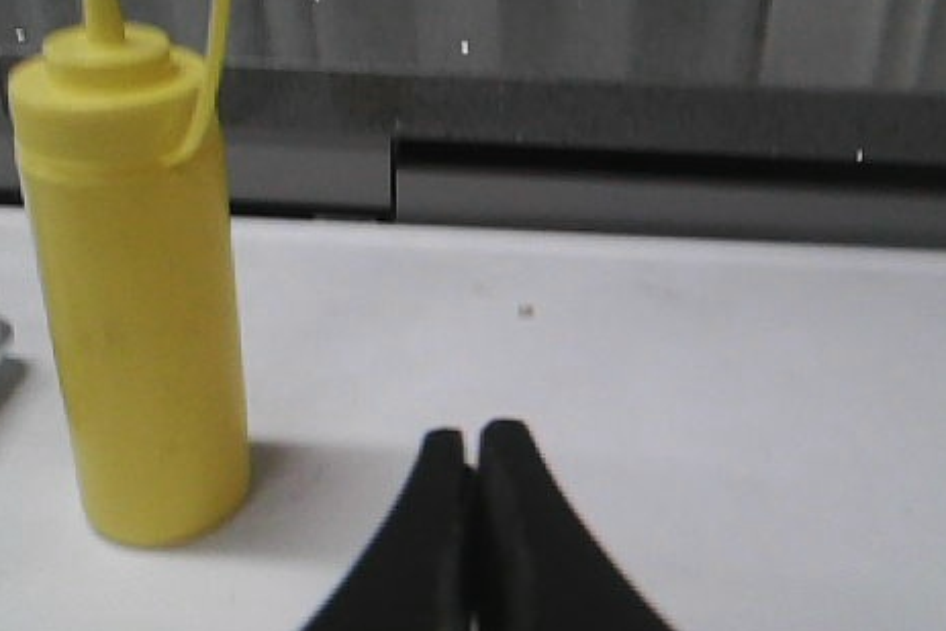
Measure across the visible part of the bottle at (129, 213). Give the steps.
Actual span: about 18.1 cm
Opposite edges: (124, 542), (132, 23)
Span in pixels = sqrt((132 - 124)^2 + (542 - 23)^2) = 519 px
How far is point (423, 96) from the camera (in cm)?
56.2
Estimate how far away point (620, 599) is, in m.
0.078
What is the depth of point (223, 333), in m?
0.351
